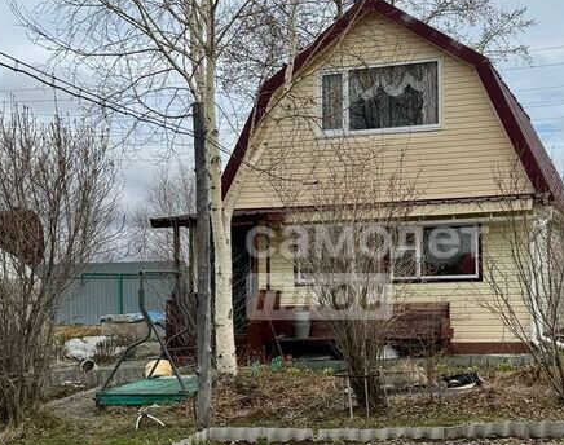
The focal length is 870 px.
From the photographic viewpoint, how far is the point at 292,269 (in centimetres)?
1576

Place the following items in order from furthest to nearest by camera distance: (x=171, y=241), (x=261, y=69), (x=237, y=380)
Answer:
(x=171, y=241), (x=261, y=69), (x=237, y=380)

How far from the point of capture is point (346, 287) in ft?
30.2

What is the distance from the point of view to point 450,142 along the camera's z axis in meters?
15.1

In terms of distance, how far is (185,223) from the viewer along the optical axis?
16.3m

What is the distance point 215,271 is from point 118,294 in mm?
16815

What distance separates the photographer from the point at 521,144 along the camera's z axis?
47.1 feet

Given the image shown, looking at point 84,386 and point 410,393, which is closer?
point 410,393

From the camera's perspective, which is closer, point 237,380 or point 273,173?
point 237,380

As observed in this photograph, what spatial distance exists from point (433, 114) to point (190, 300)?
535 centimetres

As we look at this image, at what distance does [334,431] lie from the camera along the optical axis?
27.0ft

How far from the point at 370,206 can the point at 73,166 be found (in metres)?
3.64

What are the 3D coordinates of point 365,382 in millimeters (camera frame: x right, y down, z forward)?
(904, 1733, 9333)

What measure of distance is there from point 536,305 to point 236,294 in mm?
8448

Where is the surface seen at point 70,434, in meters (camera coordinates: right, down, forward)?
(-2.34, 2.35, 9.80)

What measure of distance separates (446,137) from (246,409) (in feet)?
22.3

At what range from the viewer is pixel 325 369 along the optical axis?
12.7 metres

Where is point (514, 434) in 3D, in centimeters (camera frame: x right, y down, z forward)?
(212, 194, 773)

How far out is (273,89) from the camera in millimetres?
15629

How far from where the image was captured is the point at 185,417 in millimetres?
10350

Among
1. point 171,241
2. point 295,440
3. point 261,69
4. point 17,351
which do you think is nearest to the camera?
point 295,440

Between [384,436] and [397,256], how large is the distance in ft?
8.00

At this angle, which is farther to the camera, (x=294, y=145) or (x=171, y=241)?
(x=171, y=241)
